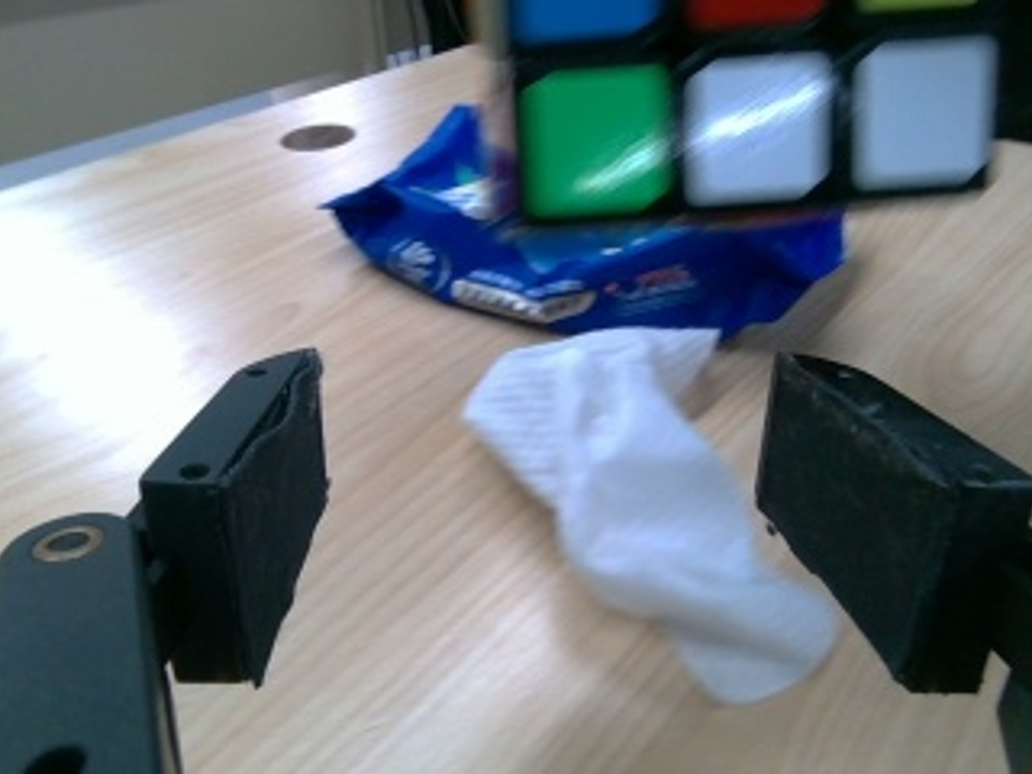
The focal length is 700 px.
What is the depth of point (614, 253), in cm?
26.4
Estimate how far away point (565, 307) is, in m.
0.275
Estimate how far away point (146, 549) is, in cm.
7.1
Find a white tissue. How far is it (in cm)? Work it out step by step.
Location: (572, 411)
Opposite edges: (574, 340), (728, 702)
Apparent span = √((728 − 574)² + (702 − 340)²) = 393 px
Physical span ≈ 9.9 cm
Depth = focal length × physical span / apparent span = 700 × 9.9 / 393 = 17.6 cm
